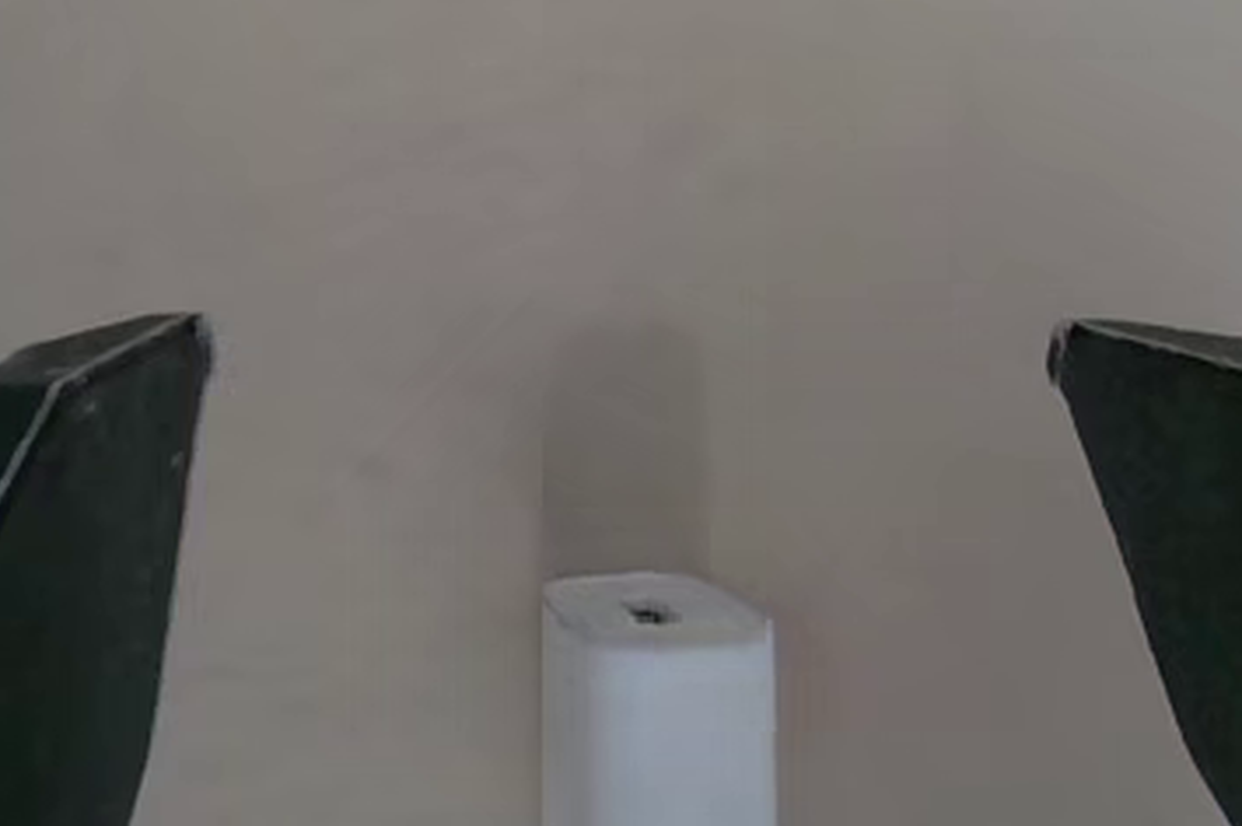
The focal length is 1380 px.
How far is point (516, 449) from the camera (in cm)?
18.7
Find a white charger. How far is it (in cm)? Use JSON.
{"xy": [655, 768], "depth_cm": 15.7}
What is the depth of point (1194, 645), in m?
0.08
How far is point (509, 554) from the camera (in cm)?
18.6
